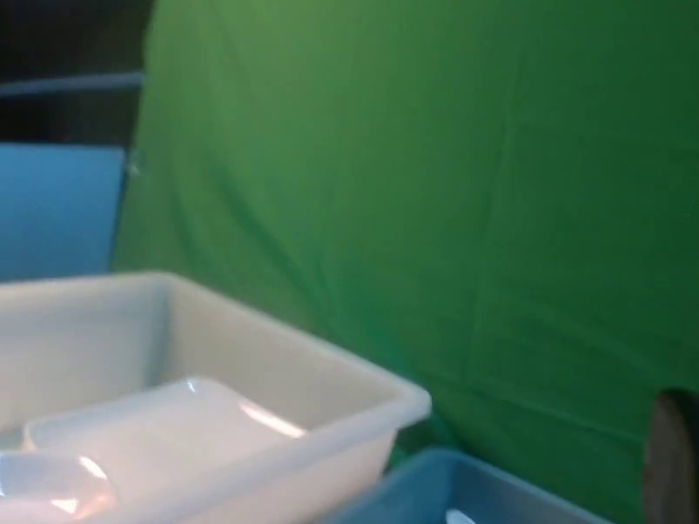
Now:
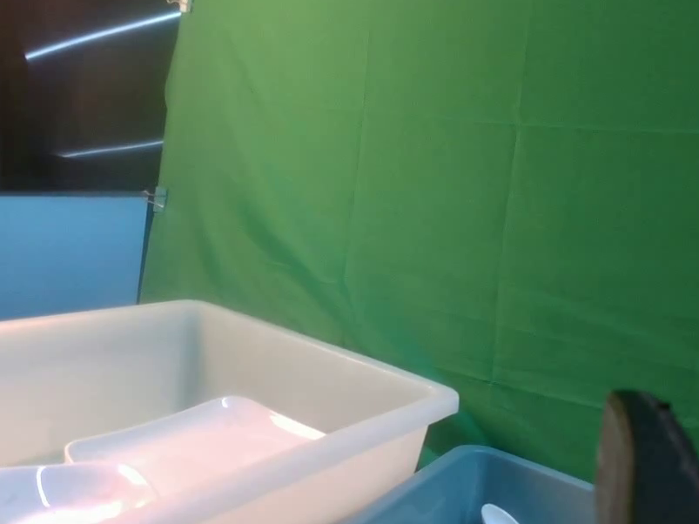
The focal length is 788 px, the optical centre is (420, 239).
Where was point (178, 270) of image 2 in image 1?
[151, 240]
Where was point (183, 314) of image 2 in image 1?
[154, 288]
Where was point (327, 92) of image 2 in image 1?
[316, 71]
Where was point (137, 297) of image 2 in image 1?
[107, 264]
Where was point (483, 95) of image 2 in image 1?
[478, 90]
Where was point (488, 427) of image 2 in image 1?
[459, 431]
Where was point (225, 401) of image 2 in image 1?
[192, 385]
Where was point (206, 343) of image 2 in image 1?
[176, 318]
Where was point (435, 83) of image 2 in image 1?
[429, 73]
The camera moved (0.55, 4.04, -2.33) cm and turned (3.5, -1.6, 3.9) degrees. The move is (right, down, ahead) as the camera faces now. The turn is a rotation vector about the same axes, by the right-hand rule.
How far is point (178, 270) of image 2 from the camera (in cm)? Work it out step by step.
Same point in image 1: (151, 240)
Lens distortion: small
Without the rotation = (151, 240) rotated by (-3.5, 1.6, -3.9) degrees = (177, 305)
Disparity in y = 305 - 270 = 35 px
Pixels from centre = 305 - 239 = 66 px
Depth = (focal length × move down - pixels from centre × move ahead) / disparity = (788 × 4.04 - 66 × (-2.33)) / 35 = (3183.52 - (-153.78)) / 35 = 3337.3 / 35 = 95.4 cm
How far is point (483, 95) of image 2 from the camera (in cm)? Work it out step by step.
Same point in image 1: (478, 90)
Lens distortion: small
Without the rotation = (478, 90) rotated by (-3.5, 1.6, -3.9) degrees = (491, 135)
Disparity in y = 135 - 95 = 40 px
Pixels from centre = 135 - 239 = -104 px
Depth = (focal length × move down - pixels from centre × move ahead) / disparity = (788 × 4.04 - (-104) × (-2.33)) / 40 = (3183.52 - 242.32) / 40 = 2941.2 / 40 = 73.5 cm
